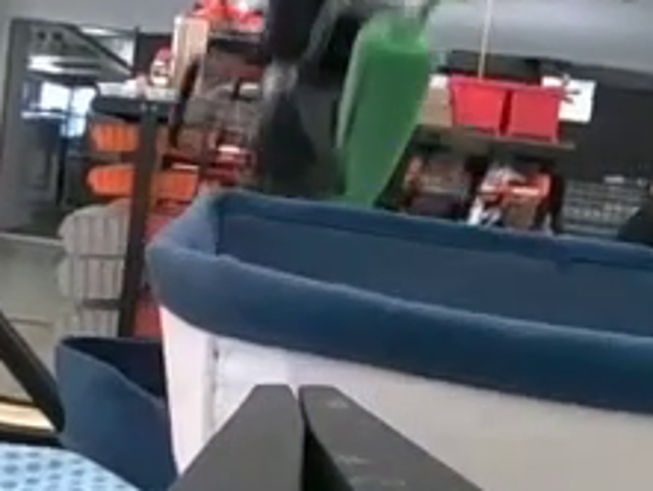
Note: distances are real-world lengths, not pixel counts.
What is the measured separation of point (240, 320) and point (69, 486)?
18.64 inches

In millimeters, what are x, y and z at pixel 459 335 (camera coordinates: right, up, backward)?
(17, -12, -132)

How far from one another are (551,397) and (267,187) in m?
0.393

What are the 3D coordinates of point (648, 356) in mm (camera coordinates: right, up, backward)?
(42, -15, -134)

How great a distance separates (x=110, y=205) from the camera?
267.7cm

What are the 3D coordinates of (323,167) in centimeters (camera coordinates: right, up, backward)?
(-0.3, 4.1, -50.8)

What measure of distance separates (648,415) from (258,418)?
65 millimetres

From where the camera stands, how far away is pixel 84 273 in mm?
2732

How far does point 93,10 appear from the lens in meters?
4.874

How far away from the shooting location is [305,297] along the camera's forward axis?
0.136 meters

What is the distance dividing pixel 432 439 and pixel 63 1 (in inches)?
200.99

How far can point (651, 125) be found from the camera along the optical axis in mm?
3952

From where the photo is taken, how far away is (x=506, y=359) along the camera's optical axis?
13.2 centimetres

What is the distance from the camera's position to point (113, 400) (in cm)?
22.4

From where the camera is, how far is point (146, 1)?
487.9 centimetres

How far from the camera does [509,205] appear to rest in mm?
2244
